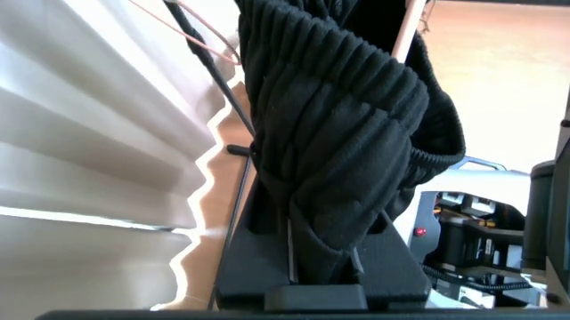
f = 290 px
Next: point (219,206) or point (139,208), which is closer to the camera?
point (139,208)

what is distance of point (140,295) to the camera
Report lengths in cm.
99

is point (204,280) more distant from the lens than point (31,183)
yes

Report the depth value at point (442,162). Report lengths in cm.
18

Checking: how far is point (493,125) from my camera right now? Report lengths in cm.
125

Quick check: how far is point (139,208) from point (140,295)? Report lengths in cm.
33

